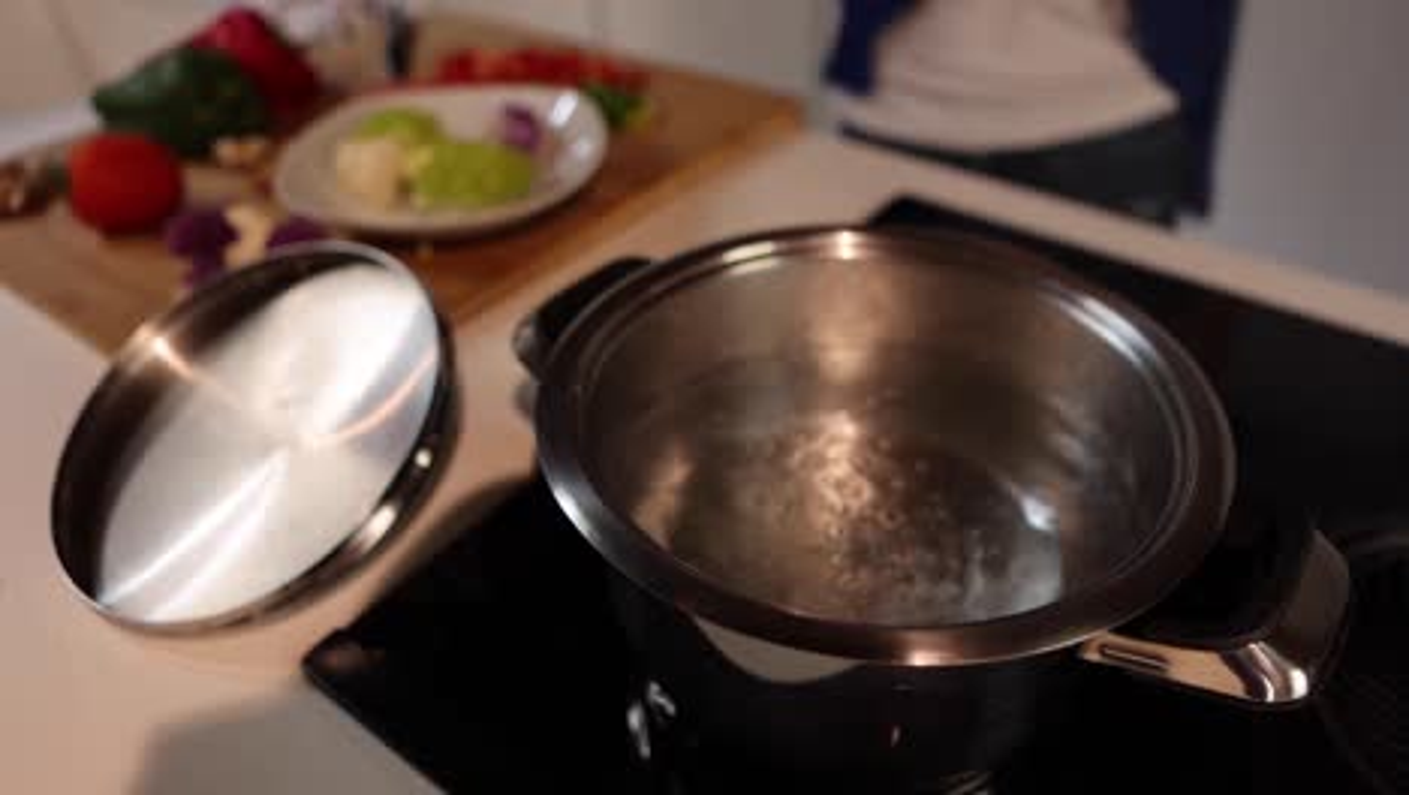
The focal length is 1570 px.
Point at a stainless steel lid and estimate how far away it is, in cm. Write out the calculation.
Position in the image: (254, 441)
Edges: (79, 591), (426, 293)
Apparent size = sqrt((426 - 79)^2 + (591 - 293)^2) = 457 px
Physical size: about 20.9 cm
Depth = focal length * physical size / apparent size = 1570 * 20.9 / 457 = 71.8 cm
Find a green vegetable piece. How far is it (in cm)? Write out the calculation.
Position in the image: (185, 100)
Edges: (94, 100), (263, 100)
Apparent size = 263 - 94 = 169 px
Physical size: about 10.4 cm
Depth = focal length * physical size / apparent size = 1570 * 10.4 / 169 = 96.6 cm
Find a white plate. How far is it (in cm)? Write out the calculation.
Position in the image: (459, 121)
Edges: (275, 182), (606, 134)
Apparent size = sqrt((606 - 275)^2 + (182 - 134)^2) = 334 px
Physical size: about 19.9 cm
Depth = focal length * physical size / apparent size = 1570 * 19.9 / 334 = 93.5 cm
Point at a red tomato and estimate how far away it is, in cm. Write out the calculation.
Position in the image: (121, 182)
Edges: (70, 176), (182, 188)
Apparent size = sqrt((182 - 70)^2 + (188 - 176)^2) = 113 px
Physical size: about 6.3 cm
Depth = focal length * physical size / apparent size = 1570 * 6.3 / 113 = 87.5 cm
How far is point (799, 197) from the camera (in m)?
0.920
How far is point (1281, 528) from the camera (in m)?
0.573
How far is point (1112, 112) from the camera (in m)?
1.089
